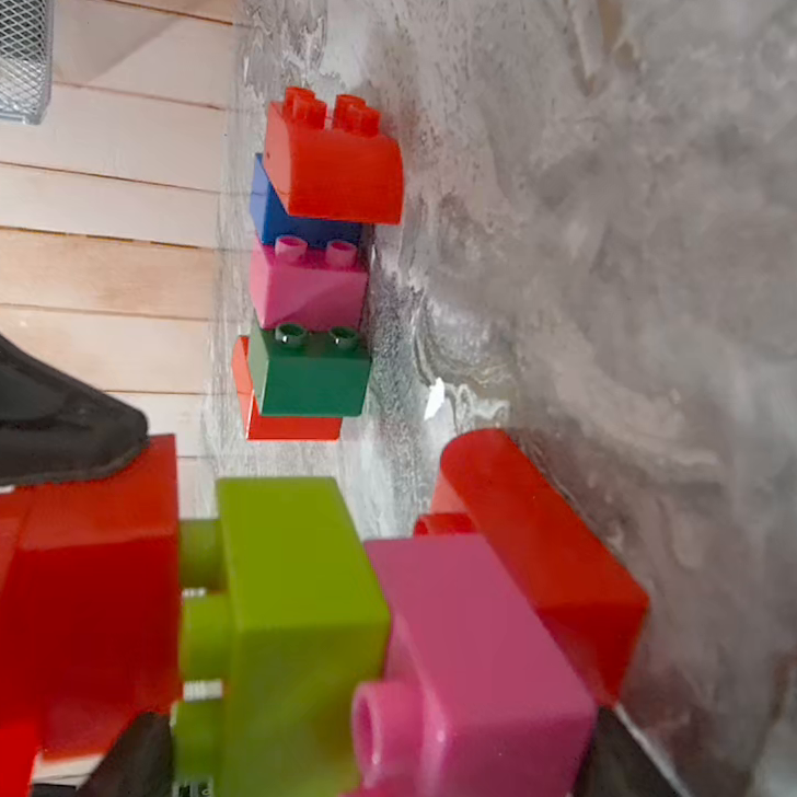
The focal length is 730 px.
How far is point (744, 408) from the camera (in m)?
0.09
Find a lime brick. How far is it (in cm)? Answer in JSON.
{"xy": [286, 628], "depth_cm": 8.7}
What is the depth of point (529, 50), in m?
0.14
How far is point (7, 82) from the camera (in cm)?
47.7
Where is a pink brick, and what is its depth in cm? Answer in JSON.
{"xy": [475, 719], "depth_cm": 7.8}
